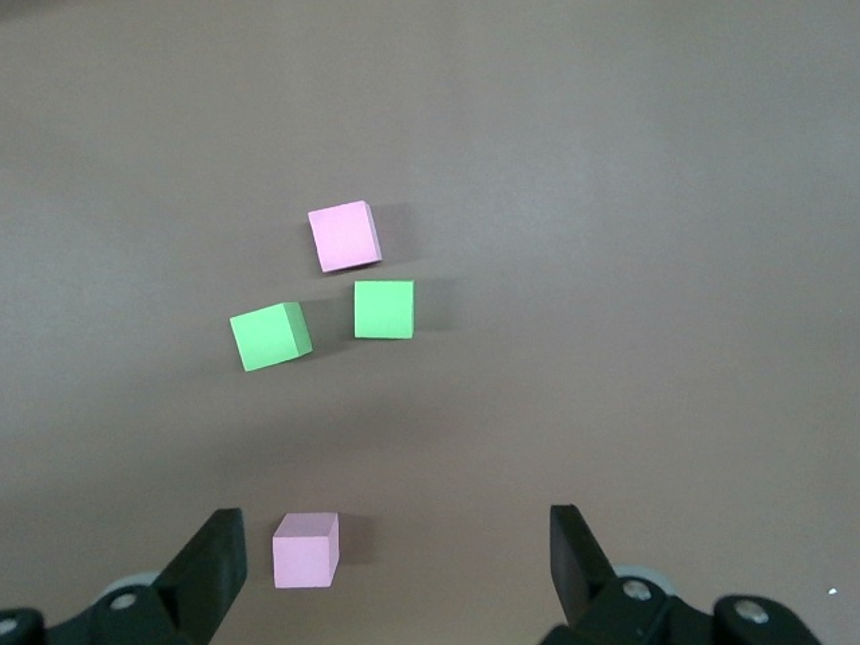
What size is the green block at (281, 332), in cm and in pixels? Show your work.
Actual size: about 7.3 cm
Edge pixels: (238, 345), (305, 325)
Size in pixels = sqrt((305 - 238)^2 + (345 - 325)^2) = 70 px
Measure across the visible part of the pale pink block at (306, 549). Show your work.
Actual size: about 7.8 cm
Edge pixels: (306, 513), (306, 586)
Size in pixels = 586 - 513 = 73 px
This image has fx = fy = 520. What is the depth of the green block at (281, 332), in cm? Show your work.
Distance from the camera = focal length * actual size / size in pixels = 520 * 7.3 / 70 = 54.2 cm
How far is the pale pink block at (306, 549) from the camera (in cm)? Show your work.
Distance from the camera = focal length * actual size / size in pixels = 520 * 7.8 / 73 = 55.6 cm
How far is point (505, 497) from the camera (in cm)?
62.2
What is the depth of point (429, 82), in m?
0.57
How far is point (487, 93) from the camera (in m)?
0.57
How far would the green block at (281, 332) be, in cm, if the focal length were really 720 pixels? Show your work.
Distance from the camera = focal length * actual size / size in pixels = 720 * 7.3 / 70 = 75.1 cm
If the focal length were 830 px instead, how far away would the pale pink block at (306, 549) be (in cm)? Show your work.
Distance from the camera = focal length * actual size / size in pixels = 830 * 7.8 / 73 = 88.7 cm
